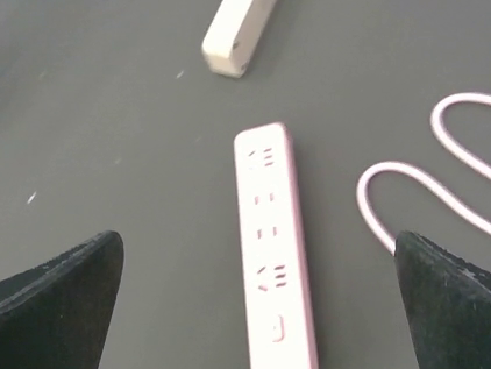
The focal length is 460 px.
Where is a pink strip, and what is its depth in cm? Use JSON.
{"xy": [260, 270], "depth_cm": 34.4}
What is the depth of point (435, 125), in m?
0.40
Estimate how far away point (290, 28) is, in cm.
46.1
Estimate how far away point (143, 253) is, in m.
0.39
